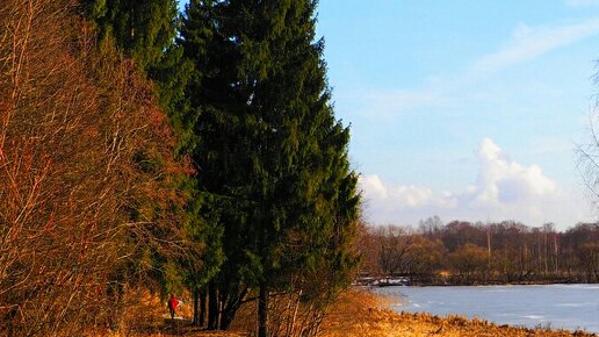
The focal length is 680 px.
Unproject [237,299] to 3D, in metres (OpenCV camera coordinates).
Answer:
(-1.73, 3.90, 20.78)

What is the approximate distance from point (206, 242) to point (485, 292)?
129 feet

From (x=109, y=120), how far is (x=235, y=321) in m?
9.52

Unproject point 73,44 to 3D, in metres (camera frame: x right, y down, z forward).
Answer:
(-4.63, -2.59, 15.63)

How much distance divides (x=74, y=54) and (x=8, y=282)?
38.7ft

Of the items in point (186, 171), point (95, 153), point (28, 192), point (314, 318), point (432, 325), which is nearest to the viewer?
point (28, 192)

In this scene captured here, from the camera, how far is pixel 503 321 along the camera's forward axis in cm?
2903

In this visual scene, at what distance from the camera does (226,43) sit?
20.2 m

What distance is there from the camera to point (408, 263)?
7692cm

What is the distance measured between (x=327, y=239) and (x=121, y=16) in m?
7.75

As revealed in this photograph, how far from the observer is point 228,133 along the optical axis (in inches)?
761

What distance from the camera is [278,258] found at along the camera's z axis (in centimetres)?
1845

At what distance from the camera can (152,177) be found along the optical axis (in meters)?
15.3

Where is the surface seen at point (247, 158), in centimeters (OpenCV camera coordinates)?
(-129, -25, 1901)

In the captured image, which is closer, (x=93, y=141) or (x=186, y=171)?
(x=93, y=141)

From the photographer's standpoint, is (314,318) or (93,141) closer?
(93,141)

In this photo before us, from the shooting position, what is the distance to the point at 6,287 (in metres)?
3.74

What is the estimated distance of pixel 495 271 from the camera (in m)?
69.0

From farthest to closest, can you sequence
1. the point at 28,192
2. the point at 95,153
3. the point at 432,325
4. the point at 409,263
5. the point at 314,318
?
1. the point at 409,263
2. the point at 432,325
3. the point at 314,318
4. the point at 95,153
5. the point at 28,192

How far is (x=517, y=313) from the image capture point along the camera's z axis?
107 feet

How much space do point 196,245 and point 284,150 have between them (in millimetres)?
3696

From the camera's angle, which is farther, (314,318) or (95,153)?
(314,318)

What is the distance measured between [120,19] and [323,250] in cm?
780
